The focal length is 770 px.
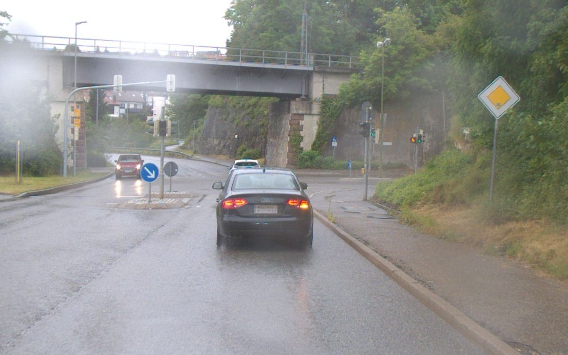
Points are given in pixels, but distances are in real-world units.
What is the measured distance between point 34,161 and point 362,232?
122ft

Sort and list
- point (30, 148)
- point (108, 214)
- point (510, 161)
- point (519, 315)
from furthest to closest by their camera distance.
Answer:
point (30, 148)
point (108, 214)
point (510, 161)
point (519, 315)

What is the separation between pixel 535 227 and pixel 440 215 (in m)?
5.04

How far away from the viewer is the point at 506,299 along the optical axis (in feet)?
27.8

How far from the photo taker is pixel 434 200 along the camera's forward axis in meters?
21.3

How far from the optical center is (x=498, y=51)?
19101 millimetres

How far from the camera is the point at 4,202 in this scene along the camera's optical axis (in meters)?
27.2

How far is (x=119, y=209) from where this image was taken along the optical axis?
24103mm

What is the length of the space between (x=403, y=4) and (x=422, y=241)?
8980 mm

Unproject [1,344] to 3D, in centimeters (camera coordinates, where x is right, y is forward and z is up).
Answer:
(-236, 643, -133)

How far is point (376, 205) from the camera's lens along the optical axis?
87.1 ft

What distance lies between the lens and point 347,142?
6284 centimetres

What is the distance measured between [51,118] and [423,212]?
4500 centimetres

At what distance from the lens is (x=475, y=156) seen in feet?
81.5

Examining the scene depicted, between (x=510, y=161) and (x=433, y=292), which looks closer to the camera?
(x=433, y=292)

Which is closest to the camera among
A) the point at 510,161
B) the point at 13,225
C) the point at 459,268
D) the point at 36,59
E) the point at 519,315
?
the point at 519,315

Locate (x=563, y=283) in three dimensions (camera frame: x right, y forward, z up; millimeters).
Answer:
(3757, 10446, -1359)

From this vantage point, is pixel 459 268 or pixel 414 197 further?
pixel 414 197

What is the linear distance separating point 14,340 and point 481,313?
4.38 metres

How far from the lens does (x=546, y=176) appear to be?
13.8 meters

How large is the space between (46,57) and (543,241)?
52148mm

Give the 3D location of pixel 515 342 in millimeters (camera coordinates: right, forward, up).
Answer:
(1927, 6444, -1308)

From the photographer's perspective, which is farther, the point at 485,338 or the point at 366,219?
the point at 366,219
